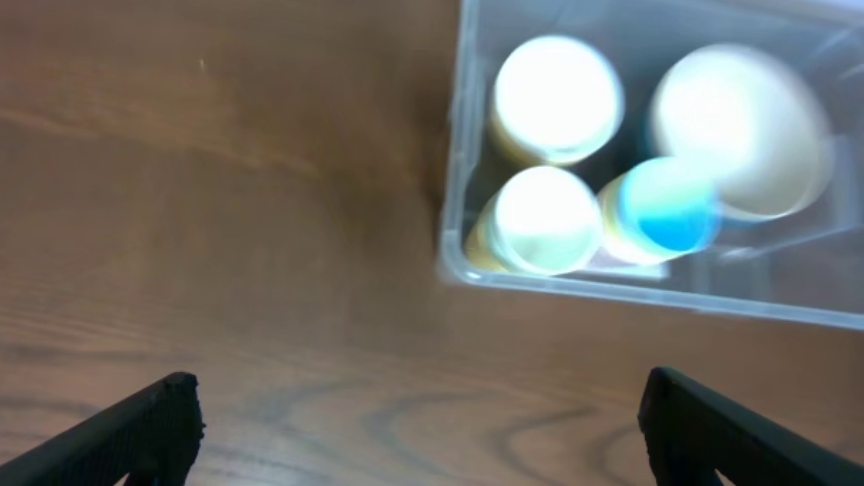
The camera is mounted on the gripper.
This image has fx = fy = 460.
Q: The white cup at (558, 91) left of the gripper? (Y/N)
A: N
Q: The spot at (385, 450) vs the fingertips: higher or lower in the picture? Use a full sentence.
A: In the picture, the spot at (385, 450) appears lower than the fingertips.
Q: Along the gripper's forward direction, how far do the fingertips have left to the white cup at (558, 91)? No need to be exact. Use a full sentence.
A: Ignoring sideways offset, the white cup at (558, 91) is ahead of the fingertips along the gripper's pointing direction by 0.41 m.
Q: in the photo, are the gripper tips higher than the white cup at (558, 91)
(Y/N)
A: N.
